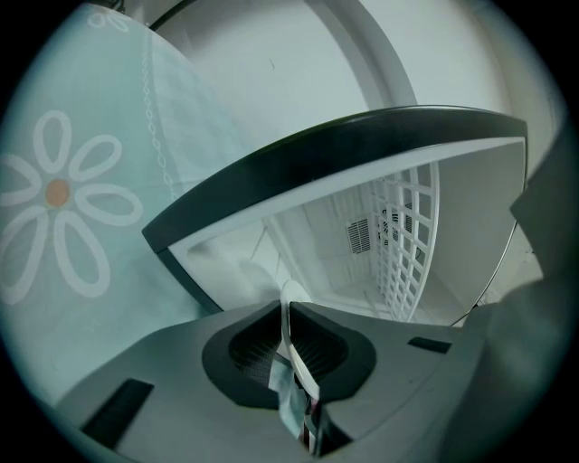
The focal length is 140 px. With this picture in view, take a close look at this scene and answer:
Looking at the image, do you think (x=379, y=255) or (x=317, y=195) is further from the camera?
(x=379, y=255)

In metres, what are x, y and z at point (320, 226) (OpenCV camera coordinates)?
(0.066, -0.012, 0.282)

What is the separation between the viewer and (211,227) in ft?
0.21

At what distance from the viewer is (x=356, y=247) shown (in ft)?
0.99

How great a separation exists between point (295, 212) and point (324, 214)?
0.06 metres

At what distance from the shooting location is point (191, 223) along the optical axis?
0.06 metres

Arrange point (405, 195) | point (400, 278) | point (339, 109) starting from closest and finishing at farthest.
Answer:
point (400, 278)
point (405, 195)
point (339, 109)

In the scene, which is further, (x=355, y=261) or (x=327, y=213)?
(x=355, y=261)

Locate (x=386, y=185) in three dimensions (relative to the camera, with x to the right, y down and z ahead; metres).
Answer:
(0.134, -0.064, 0.160)

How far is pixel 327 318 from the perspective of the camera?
7.3 cm

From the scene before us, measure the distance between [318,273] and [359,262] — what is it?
108 millimetres

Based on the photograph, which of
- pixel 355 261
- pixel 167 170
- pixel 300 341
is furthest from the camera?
pixel 355 261

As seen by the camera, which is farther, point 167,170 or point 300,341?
point 167,170

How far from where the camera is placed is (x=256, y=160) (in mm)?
50

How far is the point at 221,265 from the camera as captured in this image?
0.361 ft

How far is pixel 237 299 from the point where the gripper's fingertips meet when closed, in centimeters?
5.8

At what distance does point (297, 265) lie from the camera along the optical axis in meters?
0.32

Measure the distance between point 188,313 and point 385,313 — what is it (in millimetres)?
386

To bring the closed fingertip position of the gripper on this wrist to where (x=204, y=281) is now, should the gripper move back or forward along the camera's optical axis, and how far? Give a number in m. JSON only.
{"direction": "back", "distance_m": 0.019}

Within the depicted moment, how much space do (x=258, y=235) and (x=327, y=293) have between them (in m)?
0.29

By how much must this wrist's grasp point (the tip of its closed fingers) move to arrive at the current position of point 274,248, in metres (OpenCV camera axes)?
(-0.034, -0.025, 0.130)

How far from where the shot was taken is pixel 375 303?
29.5cm

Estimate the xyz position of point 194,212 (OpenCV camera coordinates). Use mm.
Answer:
(-48, -10, 61)

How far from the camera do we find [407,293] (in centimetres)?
17.0

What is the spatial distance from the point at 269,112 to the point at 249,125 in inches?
3.59

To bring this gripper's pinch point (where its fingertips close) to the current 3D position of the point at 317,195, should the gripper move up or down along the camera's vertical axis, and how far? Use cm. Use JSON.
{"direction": "up", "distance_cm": 6.9}
